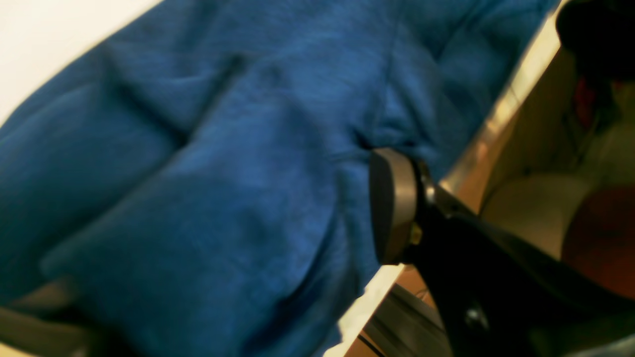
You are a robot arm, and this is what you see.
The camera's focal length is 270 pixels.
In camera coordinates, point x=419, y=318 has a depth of 235 mm.
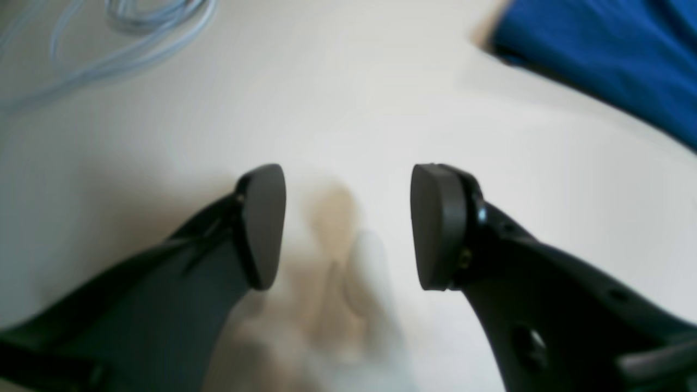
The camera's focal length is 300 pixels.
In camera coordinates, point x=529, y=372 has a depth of 66 mm.
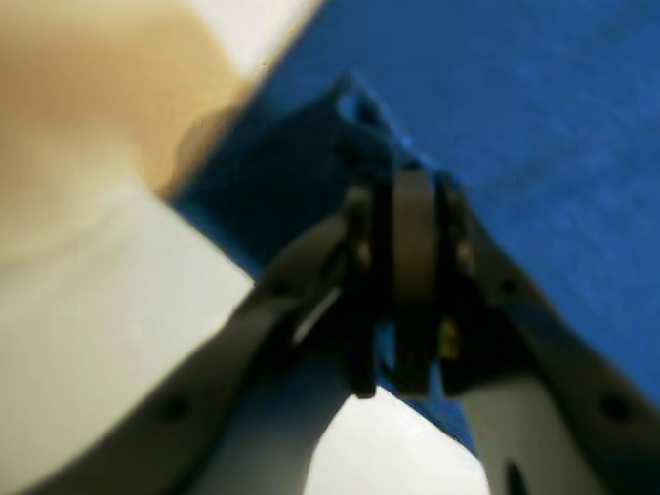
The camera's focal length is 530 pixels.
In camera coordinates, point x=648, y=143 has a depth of 214 mm.
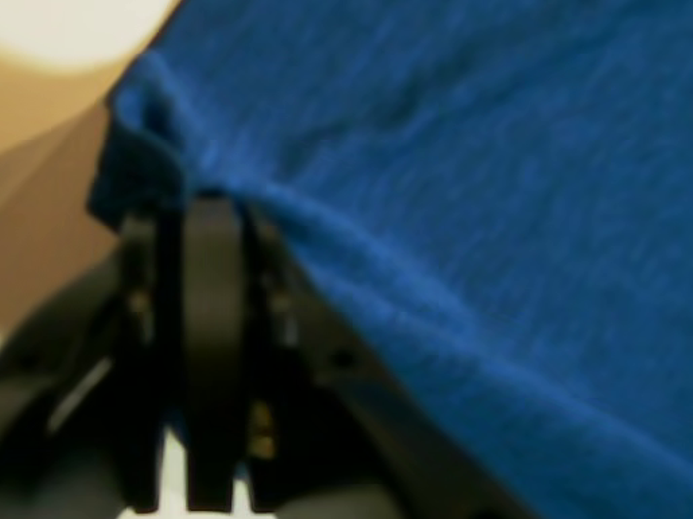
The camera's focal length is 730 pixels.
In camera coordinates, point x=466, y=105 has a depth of 213 mm.
